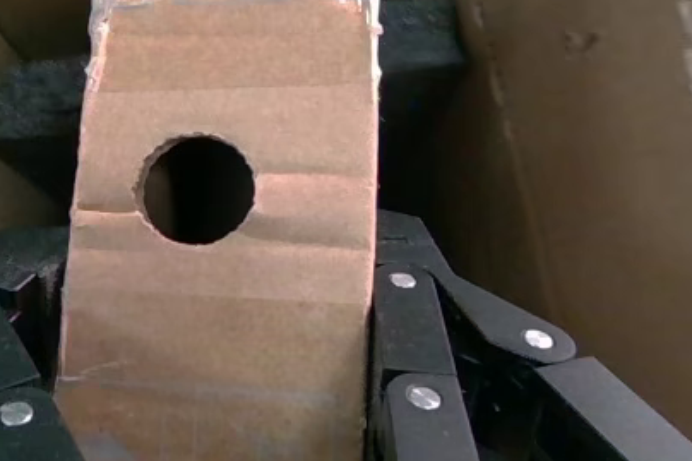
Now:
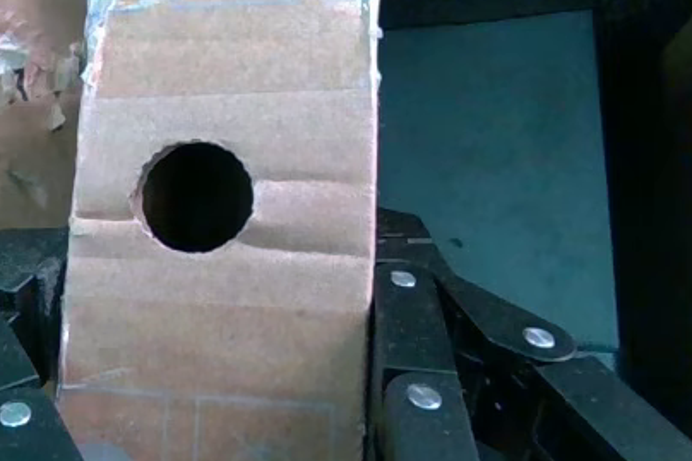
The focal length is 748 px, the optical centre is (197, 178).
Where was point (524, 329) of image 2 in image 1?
on the gripper
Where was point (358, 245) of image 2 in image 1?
moved
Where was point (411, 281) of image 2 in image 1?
on the gripper
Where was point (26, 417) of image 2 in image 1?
on the gripper
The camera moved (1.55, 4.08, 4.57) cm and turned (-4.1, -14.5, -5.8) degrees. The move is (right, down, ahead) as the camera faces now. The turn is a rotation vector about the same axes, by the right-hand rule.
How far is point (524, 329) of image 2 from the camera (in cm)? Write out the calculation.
In image 1: it moves with the camera, so can't triangulate
Depth ≈ 11.2 cm
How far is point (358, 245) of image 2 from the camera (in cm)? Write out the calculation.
In image 1: it moved, so can't triangulate
Depth ≈ 12.0 cm
